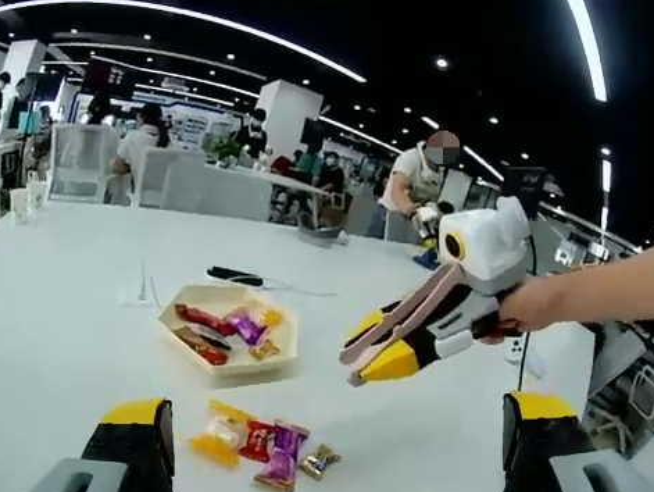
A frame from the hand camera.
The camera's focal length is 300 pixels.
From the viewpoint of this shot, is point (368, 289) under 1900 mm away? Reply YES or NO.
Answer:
YES
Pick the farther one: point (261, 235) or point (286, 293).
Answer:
point (261, 235)
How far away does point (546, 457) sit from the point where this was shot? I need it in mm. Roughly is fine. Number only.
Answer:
48
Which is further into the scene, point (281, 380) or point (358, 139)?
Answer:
point (358, 139)
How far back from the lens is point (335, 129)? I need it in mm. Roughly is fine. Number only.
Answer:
5311
